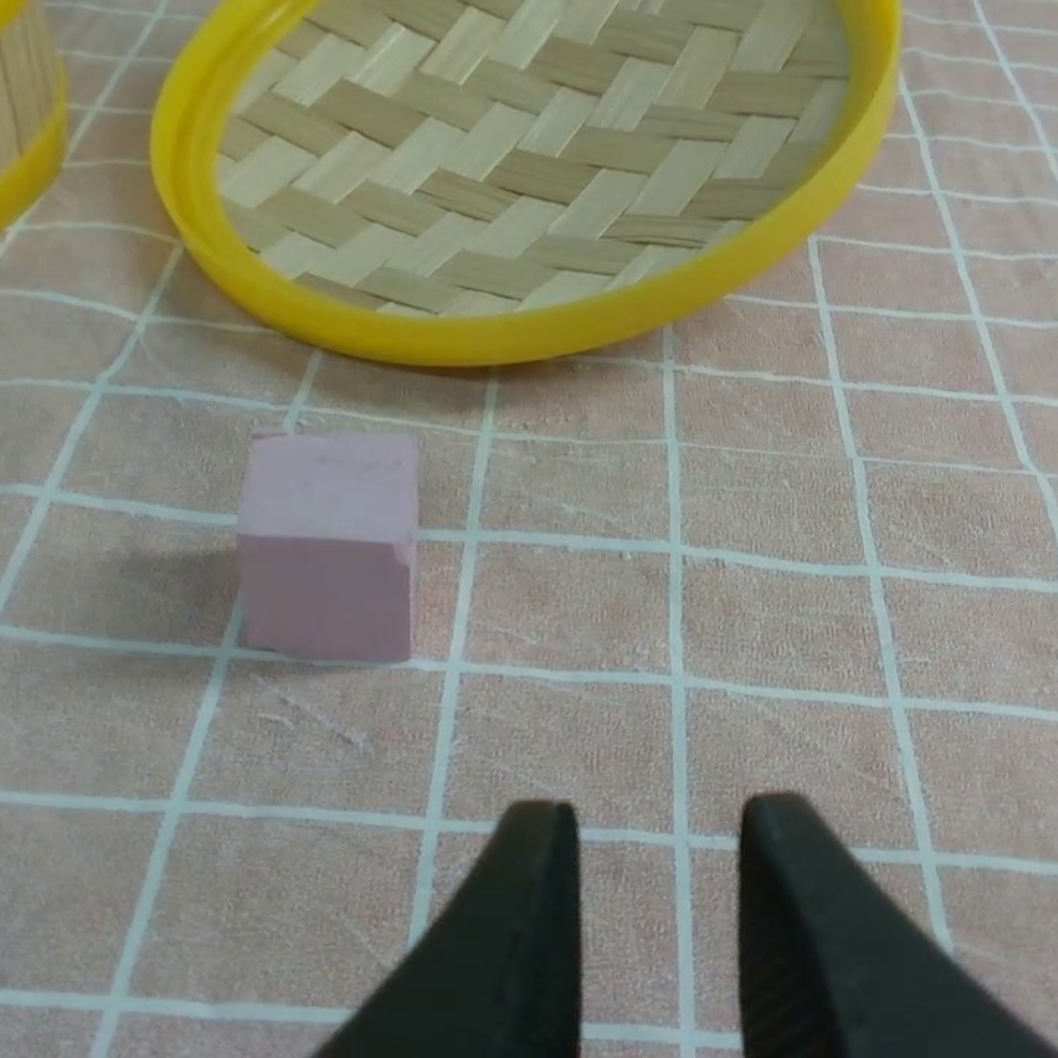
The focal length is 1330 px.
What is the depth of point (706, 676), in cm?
28.7
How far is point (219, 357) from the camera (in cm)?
35.3
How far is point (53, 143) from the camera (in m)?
0.409
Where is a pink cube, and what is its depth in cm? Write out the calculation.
Location: (329, 487)
Edges: (323, 658), (331, 434)
Apparent size = √((331 − 323)² + (658 − 434)²) = 224 px
Real size ≈ 4.7 cm
Depth = focal length × real size ÷ apparent size = 1330 × 4.7 ÷ 224 = 27.9 cm
